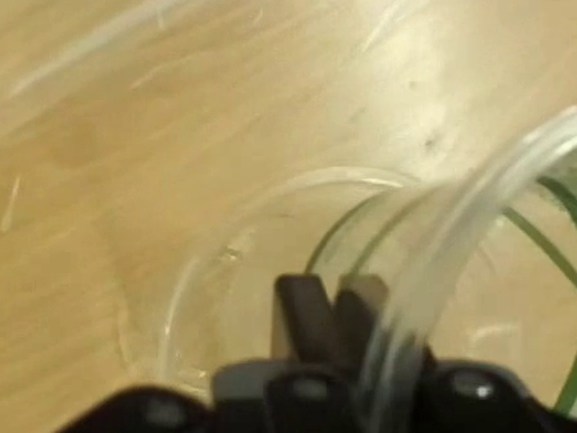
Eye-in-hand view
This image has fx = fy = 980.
In this photo, does the point at column 569, row 17 lie less than 20 centimetres from the point the shot was taken from? (Y/N)
N.
Depth reading at the point at column 240, row 432 in centimeters? Leave out the unit.
12.2
Depth reading at the point at column 479, row 52 in centimeters? Leave out the unit.
37.4
Give me the range from the camera to the point at column 133, row 77. In centimeters, please. Leave out the unit.
32.8
What's the z-distance of the point at column 220, row 107 from the camera in centimeters? Leave out the unit.
33.8
The point at column 33, row 315 to the point at column 133, row 77, how far in centimeters? Leave out the unit.
8.6
